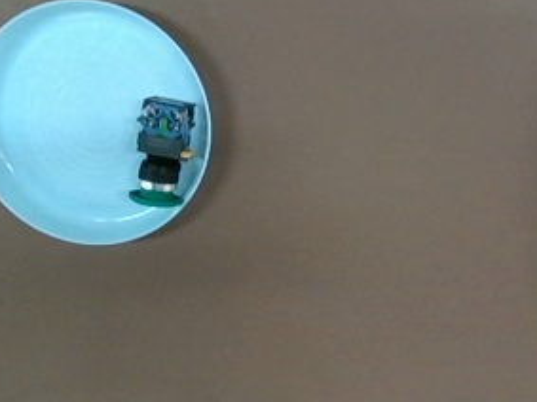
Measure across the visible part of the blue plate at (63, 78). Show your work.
Physical size: about 18.4 cm
Edge pixels: (88, 0), (88, 243)
Size in pixels = 243 - 0 = 243 px
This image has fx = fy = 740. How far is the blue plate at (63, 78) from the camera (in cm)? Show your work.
Depth = focal length * physical size / size in pixels = 740 * 18.4 / 243 = 56.0 cm
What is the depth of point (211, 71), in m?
0.552
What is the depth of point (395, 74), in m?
0.548
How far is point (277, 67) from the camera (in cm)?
54.9
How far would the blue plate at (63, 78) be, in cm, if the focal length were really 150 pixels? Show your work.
Depth = focal length * physical size / size in pixels = 150 * 18.4 / 243 = 11.4 cm
